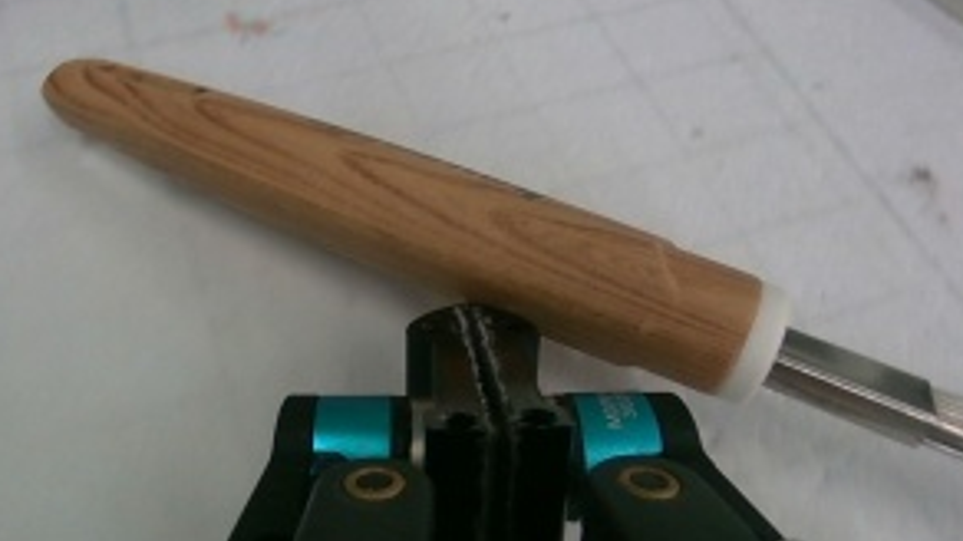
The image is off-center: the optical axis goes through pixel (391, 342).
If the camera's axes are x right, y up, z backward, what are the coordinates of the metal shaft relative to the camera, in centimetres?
(7.8, -0.9, -10.7)
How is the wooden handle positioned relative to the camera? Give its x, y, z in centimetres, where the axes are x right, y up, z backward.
(0.1, 1.7, -10.3)
